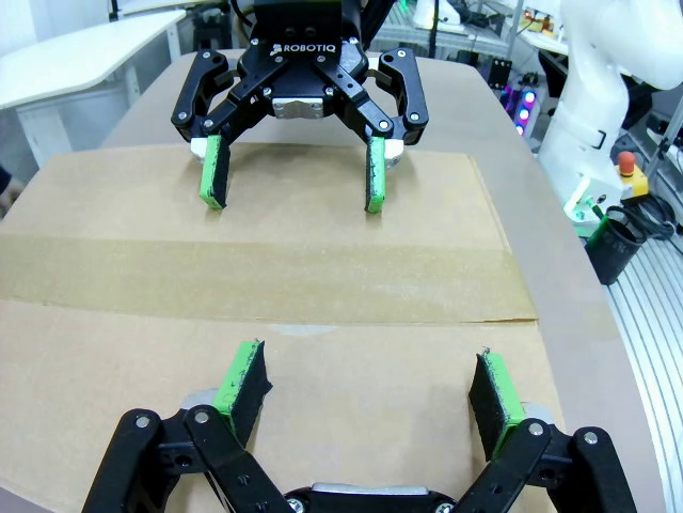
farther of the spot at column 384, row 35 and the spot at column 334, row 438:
The spot at column 384, row 35
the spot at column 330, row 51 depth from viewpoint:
221mm
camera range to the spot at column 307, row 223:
215mm
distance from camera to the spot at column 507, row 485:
72mm
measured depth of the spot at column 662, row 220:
605mm
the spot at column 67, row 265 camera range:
187mm
